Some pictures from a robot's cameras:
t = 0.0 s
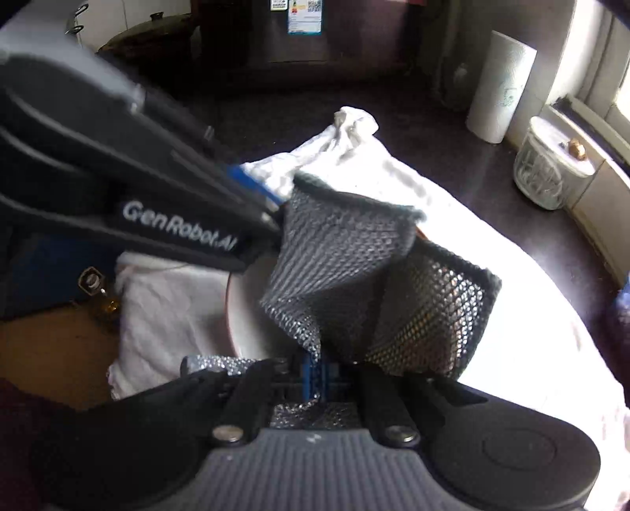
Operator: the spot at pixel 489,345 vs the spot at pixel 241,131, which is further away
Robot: the spot at pixel 241,131
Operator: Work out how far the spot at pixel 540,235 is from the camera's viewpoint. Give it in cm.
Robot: 25 cm
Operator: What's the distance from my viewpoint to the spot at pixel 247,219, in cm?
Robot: 7 cm
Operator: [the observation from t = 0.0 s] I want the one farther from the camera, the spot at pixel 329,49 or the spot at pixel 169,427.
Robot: the spot at pixel 329,49
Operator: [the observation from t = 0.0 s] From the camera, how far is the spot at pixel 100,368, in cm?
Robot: 85 cm
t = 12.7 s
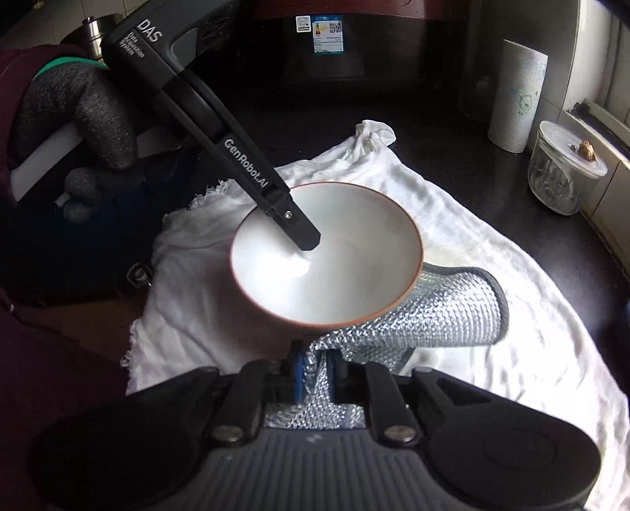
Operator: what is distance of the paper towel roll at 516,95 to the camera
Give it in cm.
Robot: 28 cm
